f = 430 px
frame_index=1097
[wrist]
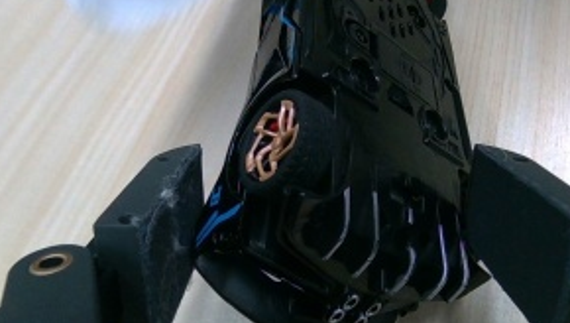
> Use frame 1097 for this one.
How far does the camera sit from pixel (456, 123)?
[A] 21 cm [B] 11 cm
B
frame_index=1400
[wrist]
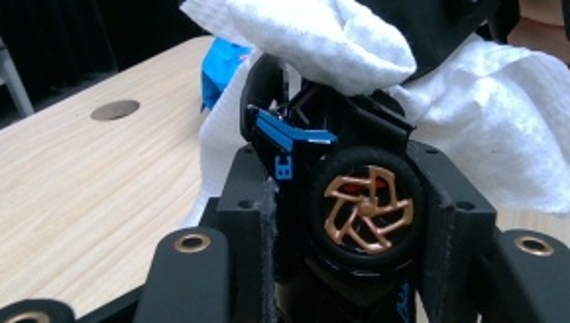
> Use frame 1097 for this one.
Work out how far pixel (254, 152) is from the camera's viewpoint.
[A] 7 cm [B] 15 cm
A
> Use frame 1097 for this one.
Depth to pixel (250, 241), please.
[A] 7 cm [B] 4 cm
A
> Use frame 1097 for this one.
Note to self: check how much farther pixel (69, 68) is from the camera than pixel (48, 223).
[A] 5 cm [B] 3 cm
A
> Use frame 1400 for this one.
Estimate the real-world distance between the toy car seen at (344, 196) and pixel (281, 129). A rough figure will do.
2 cm
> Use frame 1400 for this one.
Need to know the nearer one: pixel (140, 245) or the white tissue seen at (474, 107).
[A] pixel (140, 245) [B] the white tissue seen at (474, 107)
B
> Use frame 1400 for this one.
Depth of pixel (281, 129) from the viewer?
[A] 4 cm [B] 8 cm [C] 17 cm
B
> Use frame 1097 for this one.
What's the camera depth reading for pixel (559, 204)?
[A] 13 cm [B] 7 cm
B
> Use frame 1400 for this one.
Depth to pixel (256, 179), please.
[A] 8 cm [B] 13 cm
A
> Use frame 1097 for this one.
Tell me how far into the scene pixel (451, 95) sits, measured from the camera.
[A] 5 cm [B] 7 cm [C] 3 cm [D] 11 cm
D
